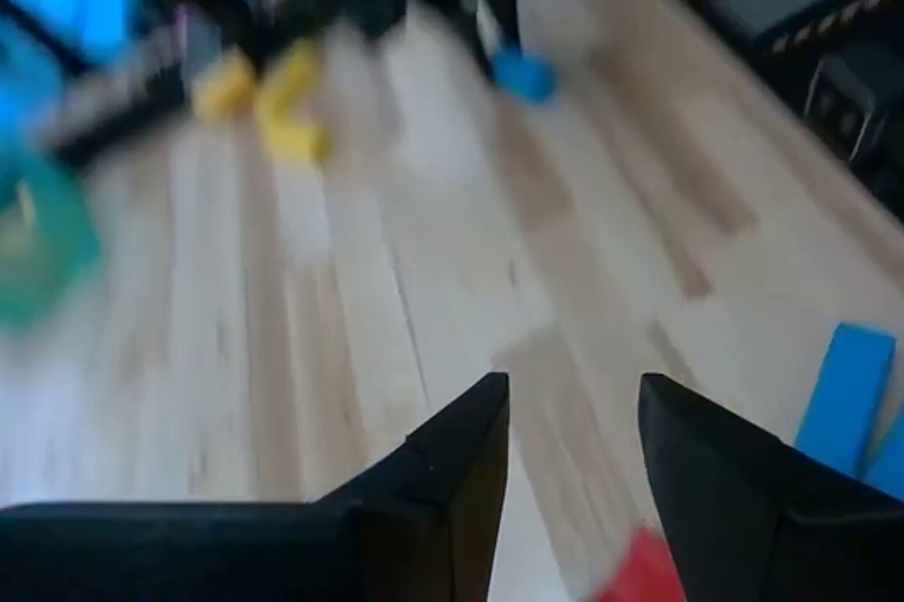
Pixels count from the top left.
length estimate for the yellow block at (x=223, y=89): 3.0 inches
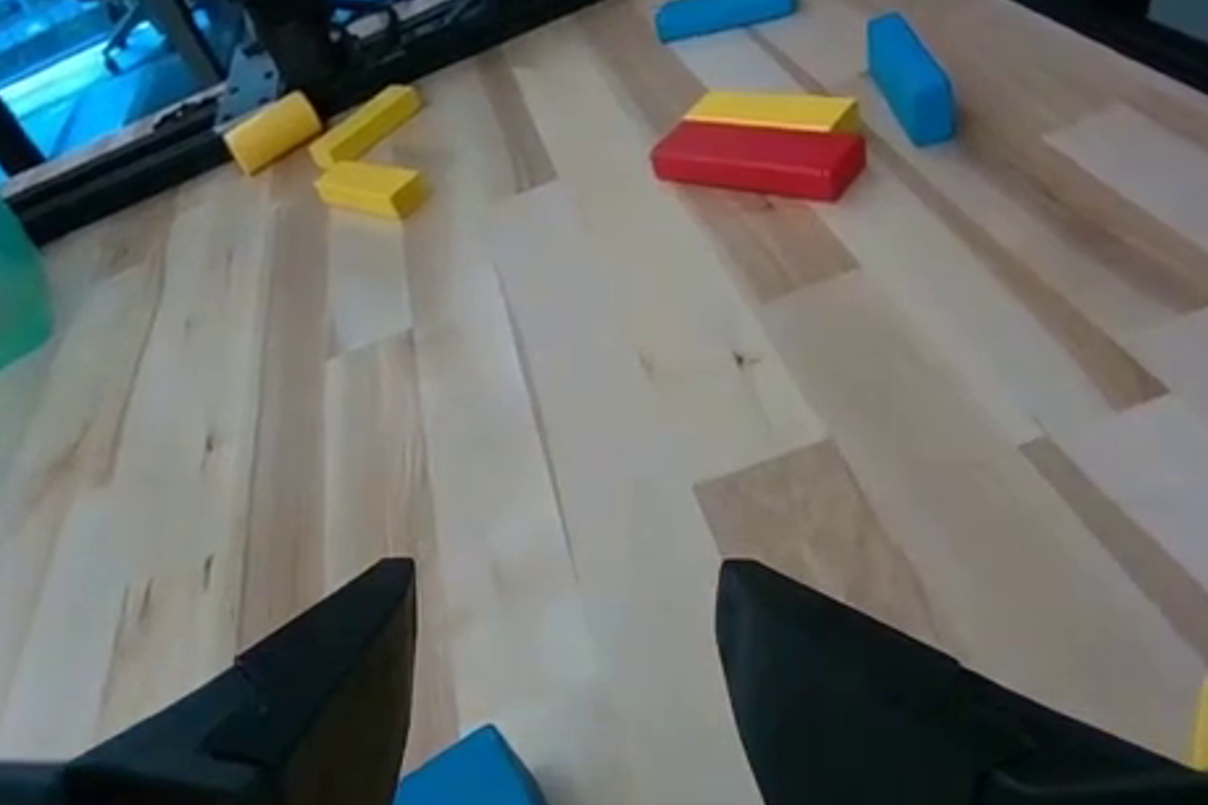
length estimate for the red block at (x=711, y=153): 3.6 inches
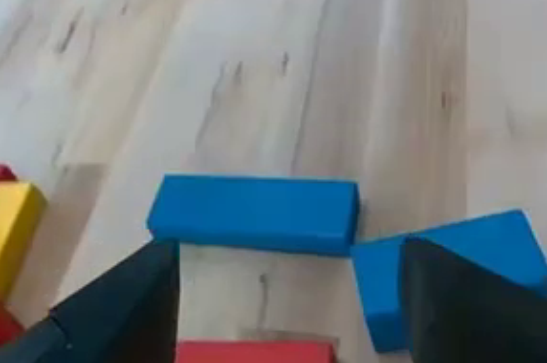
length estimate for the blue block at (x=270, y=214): 3.6 inches
